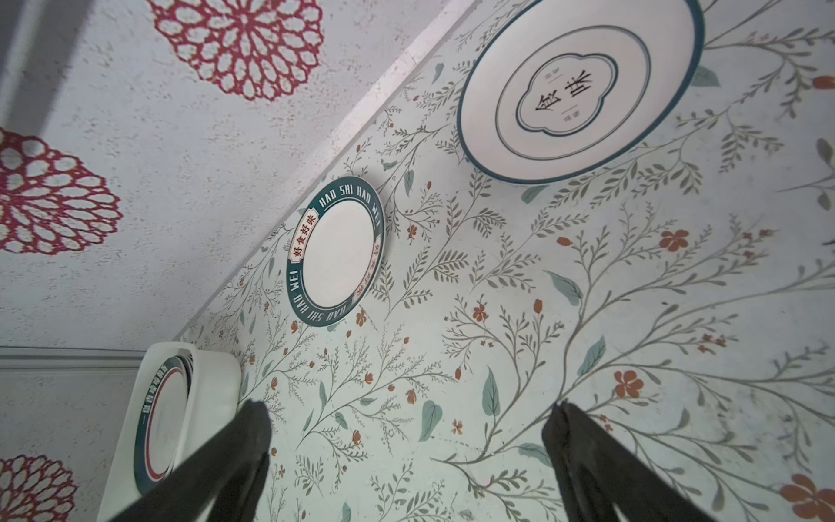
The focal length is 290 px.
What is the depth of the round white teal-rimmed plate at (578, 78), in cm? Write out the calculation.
Actual size ~ 17.6 cm
Edges: (462, 92), (683, 92)
Size in pixels = 683 - 462 = 221 px
Distance from the camera = focal length * actual size / size in pixels = 290 * 17.6 / 221 = 23.1 cm
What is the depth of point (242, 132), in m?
0.412
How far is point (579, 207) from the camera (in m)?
0.225
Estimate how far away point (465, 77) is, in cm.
33.0
